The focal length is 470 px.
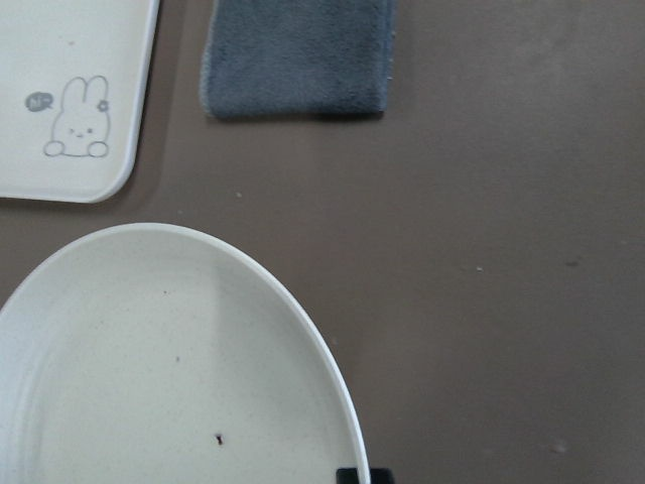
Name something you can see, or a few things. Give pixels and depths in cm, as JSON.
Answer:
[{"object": "cream plate", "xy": [151, 383], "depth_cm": 19.9}]

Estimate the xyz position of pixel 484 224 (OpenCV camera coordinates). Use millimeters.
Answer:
(89, -9, 259)

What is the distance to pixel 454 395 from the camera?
250 mm

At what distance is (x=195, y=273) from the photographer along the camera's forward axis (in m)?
0.19

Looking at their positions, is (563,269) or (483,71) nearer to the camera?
(563,269)

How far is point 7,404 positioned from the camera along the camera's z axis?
0.21 metres

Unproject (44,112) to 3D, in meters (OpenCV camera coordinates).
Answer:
(-0.217, -0.100, 0.362)

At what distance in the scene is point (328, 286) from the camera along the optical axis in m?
0.28

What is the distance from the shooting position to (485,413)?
9.64 inches

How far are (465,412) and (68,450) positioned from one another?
195mm

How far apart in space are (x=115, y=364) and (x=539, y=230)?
221mm

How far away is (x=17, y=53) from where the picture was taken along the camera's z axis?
381 millimetres

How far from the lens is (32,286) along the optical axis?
20.3cm

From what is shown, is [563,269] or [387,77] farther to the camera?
[387,77]

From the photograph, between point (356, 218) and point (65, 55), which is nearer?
point (356, 218)

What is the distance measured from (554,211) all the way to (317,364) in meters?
0.16

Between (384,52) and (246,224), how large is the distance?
0.445ft

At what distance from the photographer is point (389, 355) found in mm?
263
